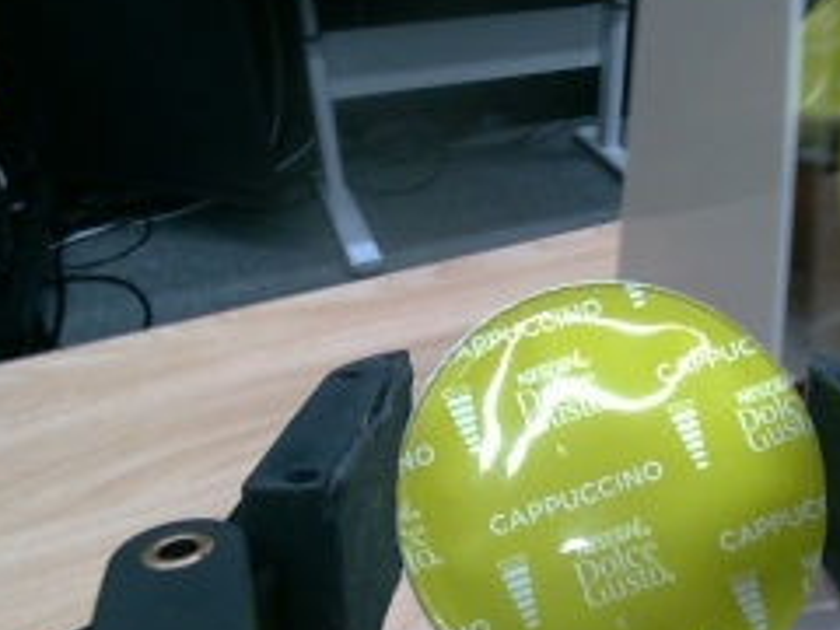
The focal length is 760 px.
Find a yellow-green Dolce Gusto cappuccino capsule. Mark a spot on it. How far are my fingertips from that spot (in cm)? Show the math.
Where the fingertips would meet: at (597, 418), depth ≈ 11.4 cm
Yellow-green Dolce Gusto cappuccino capsule: at (610, 481), depth ≈ 8.2 cm
Forward = object depth - fingertip depth = 8.2 - 11.4 = -3.2 cm
Right of the fingertips ≈ -0.1 cm
Down from the fingertips ≈ 0.5 cm
Distance = √(forward² + right² + down²) = √((-3.2)² + (-0.1)² + 0.5²) = 3.2 cm
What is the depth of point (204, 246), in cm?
170.6
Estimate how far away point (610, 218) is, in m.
1.833
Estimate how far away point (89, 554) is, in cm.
32.5
